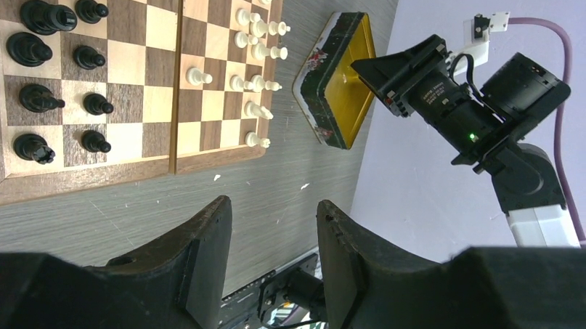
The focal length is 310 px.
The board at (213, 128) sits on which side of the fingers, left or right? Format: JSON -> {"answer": "left"}
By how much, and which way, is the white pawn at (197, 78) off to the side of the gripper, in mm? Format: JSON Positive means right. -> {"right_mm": -70}
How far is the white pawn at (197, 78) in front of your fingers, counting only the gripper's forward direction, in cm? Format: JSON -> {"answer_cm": 15.9}
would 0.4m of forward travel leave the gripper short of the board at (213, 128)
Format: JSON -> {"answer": false}
